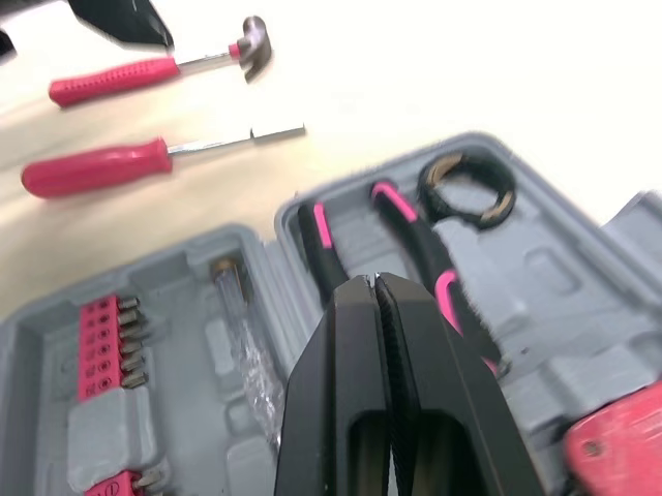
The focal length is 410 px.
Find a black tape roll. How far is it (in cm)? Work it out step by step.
Pixel: (488, 173)
Edges: (418, 182), (516, 199)
Size in pixels = sqrt((516 - 418)^2 + (199 - 182)^2) = 99 px
True size ≈ 4.6 cm
Depth = focal length * true size / size in pixels = 410 * 4.6 / 99 = 19.1 cm
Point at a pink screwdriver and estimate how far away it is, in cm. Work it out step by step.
Pixel: (114, 165)
Edges: (22, 184), (304, 127)
Size in pixels = sqrt((304 - 22)^2 + (184 - 127)^2) = 288 px
True size ≈ 17.6 cm
Depth = focal length * true size / size in pixels = 410 * 17.6 / 288 = 25.1 cm
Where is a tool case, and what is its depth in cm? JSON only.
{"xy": [564, 288], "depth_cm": 15.9}
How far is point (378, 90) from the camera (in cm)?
28.5
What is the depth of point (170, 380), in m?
0.162
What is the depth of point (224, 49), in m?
0.359
